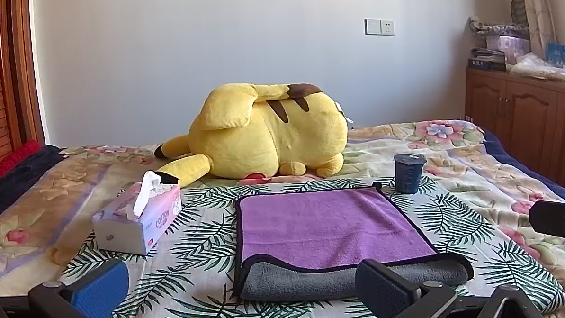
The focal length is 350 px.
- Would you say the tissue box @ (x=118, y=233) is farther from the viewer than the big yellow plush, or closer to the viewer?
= closer
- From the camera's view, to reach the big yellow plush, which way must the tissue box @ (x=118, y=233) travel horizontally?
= right
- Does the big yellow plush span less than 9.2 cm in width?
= no
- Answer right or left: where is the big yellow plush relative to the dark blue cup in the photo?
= left
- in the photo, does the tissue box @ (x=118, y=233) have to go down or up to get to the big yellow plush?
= up
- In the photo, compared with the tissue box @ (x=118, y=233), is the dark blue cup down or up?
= up
